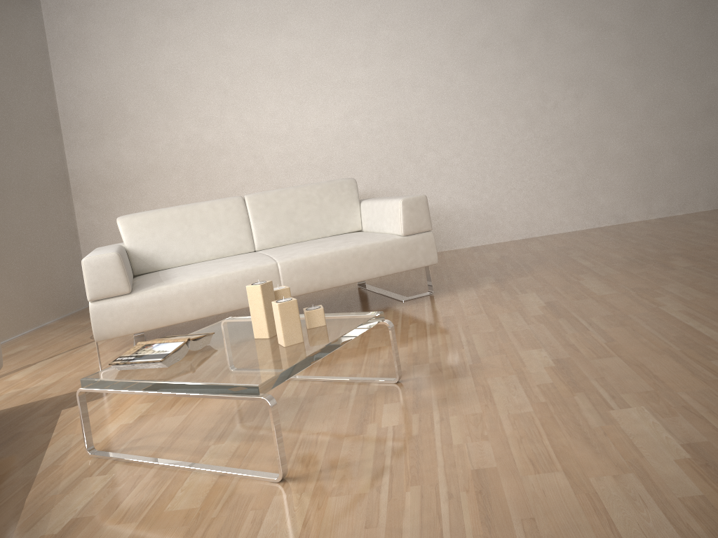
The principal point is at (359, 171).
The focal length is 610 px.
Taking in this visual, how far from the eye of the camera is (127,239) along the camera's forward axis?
3443 mm

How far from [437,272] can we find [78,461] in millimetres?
2664

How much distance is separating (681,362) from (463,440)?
2.58ft

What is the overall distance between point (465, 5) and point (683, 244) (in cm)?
253

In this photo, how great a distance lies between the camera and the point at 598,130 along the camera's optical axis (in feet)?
16.4

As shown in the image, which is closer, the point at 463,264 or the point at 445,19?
the point at 463,264

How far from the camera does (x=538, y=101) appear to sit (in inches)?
199

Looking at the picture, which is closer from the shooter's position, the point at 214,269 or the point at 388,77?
the point at 214,269

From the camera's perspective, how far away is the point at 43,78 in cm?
528

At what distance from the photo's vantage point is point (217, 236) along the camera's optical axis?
3.59 meters

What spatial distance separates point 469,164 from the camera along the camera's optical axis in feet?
16.8

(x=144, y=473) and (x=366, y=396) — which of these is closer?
(x=144, y=473)

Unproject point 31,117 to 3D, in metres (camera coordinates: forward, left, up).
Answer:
(5.02, 2.67, 0.44)

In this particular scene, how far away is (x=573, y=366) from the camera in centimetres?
203

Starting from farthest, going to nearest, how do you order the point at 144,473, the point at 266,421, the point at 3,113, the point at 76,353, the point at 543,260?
the point at 3,113
the point at 543,260
the point at 76,353
the point at 266,421
the point at 144,473

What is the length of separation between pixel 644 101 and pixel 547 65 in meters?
0.83

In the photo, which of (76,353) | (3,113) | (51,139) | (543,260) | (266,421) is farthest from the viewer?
(51,139)

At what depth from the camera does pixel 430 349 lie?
247 cm

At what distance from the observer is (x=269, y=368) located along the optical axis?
1.71 meters

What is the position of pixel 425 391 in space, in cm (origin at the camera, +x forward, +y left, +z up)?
(203, -22, -73)

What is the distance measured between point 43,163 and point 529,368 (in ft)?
14.5

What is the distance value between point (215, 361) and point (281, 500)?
0.52 meters

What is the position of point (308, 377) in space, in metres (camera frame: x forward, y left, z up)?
(2.35, 0.19, -0.79)
